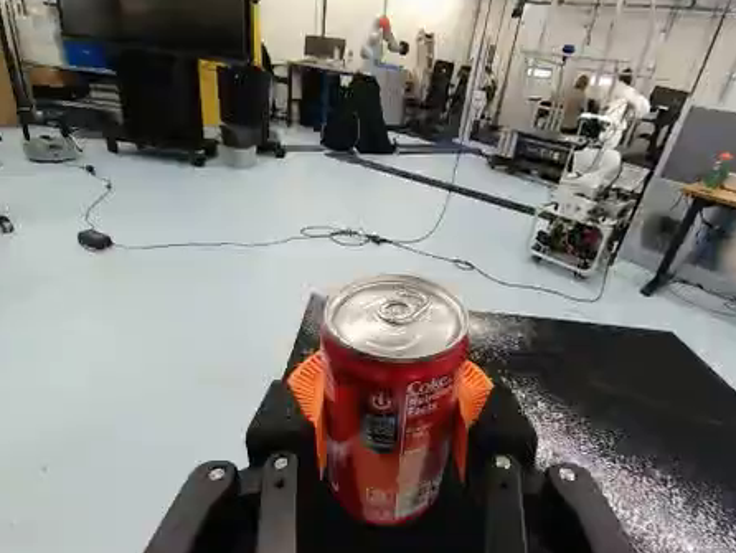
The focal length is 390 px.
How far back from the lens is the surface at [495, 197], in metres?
4.361 metres, roughly.
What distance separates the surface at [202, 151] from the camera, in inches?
It's roughly 156.5 inches from the lens.
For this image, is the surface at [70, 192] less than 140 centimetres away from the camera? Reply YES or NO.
NO
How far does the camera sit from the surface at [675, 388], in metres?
The camera is 0.381 metres from the surface at [675, 388].
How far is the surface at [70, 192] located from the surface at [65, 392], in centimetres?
That's roughly 224.7 centimetres.
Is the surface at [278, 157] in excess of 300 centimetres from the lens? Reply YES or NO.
YES
